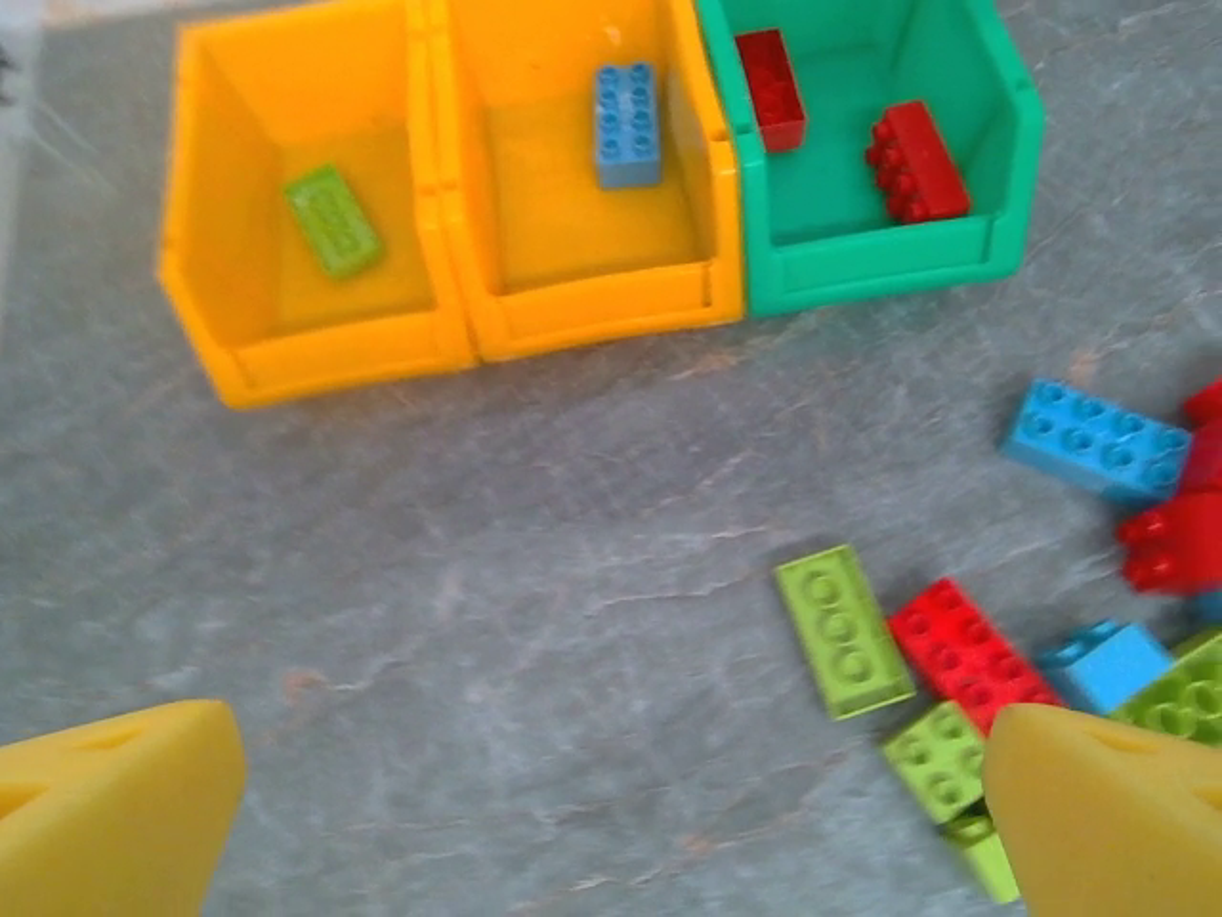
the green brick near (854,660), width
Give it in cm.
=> About 3.3 centimeters
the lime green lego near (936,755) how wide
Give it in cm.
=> About 3.3 centimeters
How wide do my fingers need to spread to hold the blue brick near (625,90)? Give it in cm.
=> About 3.2 centimeters
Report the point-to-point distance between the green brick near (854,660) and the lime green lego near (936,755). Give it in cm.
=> About 4.4 centimeters
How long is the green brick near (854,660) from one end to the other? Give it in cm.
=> About 6.4 centimeters
